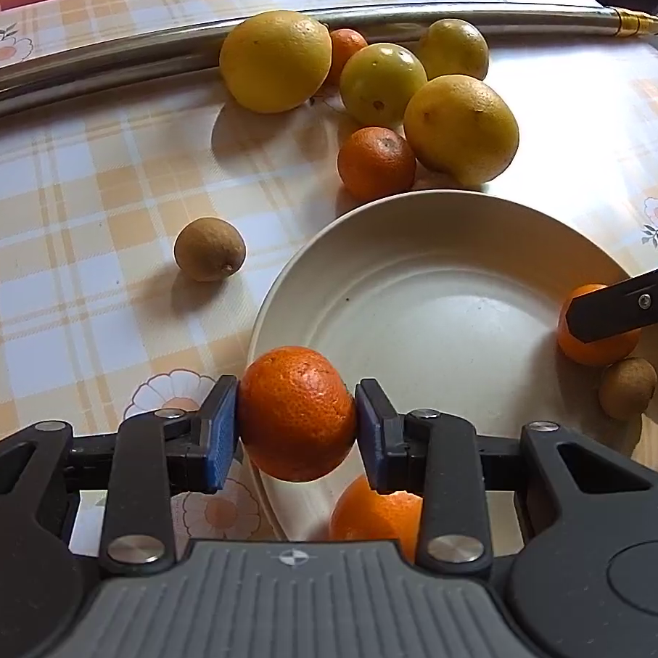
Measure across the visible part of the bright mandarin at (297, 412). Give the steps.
Actual span ≈ 3.5 cm
Edge pixels: (297, 347), (297, 482)
Span in the image = 482 - 347 = 135 px
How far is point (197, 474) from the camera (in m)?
0.096
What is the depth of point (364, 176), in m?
0.245
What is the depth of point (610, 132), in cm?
33.5
